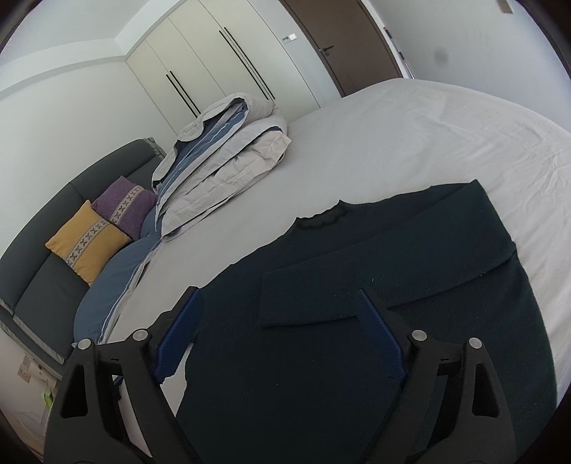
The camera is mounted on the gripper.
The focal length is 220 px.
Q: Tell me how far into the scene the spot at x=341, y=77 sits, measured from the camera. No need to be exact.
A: around 211 cm
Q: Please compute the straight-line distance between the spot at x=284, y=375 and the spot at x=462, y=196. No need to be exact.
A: around 33 cm
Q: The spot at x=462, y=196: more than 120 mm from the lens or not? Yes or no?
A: yes
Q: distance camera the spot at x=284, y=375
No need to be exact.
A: around 21 cm
